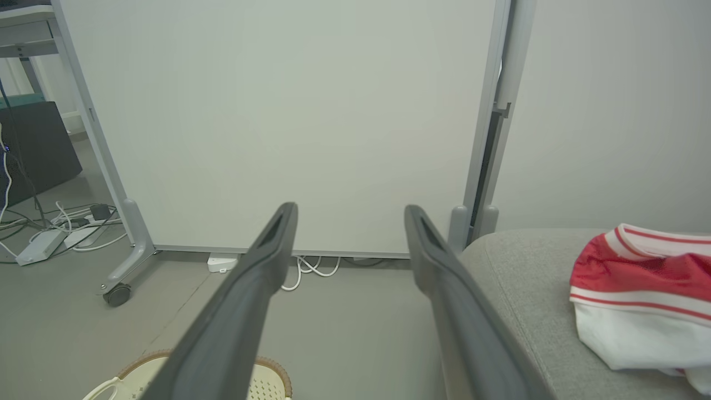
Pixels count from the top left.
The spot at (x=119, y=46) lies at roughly 0.612 meters from the camera.
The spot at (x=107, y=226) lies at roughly 1.131 meters from the camera.
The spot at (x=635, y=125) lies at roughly 0.598 meters from the camera.
